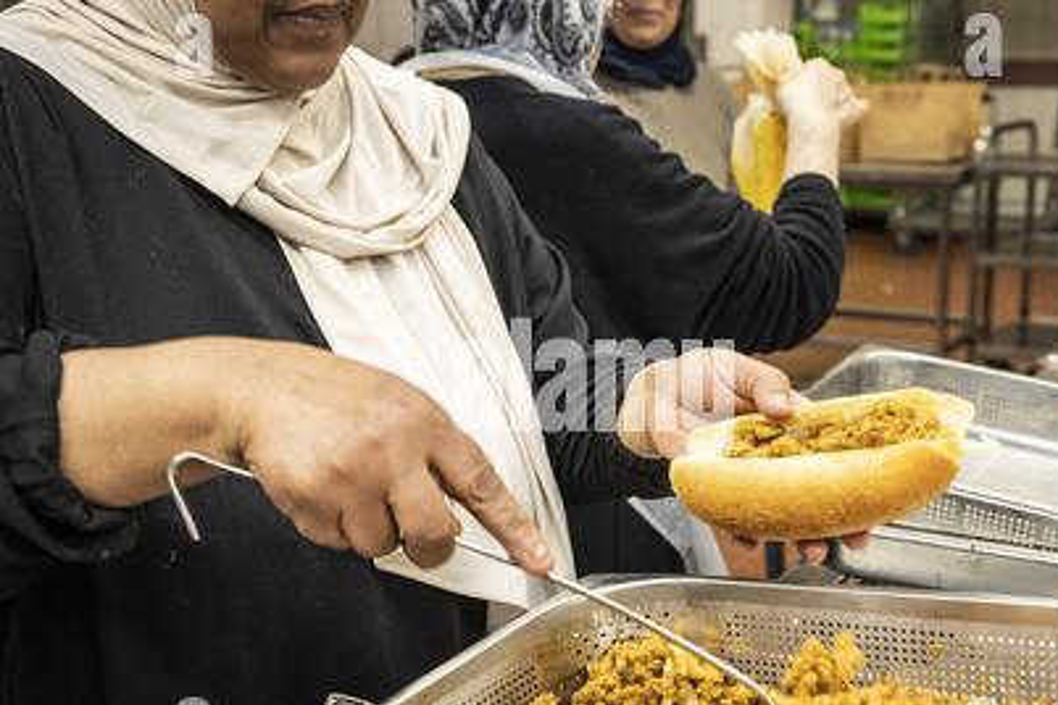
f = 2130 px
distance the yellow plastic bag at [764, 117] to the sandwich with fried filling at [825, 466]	0.76 m.
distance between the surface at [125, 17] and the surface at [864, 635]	0.58 m.
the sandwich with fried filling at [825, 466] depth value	1.24 m.
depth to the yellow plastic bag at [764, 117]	1.94 m.
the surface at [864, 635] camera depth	1.28 m.
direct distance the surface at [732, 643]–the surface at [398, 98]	0.44 m.
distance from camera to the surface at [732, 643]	1.30 m.
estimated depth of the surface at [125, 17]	1.28 m.
